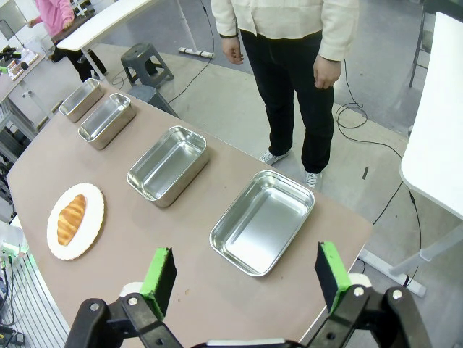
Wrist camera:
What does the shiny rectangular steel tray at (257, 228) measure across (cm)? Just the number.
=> 13.0
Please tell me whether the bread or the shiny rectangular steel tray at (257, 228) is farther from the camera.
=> bread
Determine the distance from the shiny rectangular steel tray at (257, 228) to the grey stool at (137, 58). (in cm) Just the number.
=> 199.8
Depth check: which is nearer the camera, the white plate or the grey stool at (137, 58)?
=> white plate
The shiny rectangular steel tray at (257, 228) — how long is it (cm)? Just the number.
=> 19.0
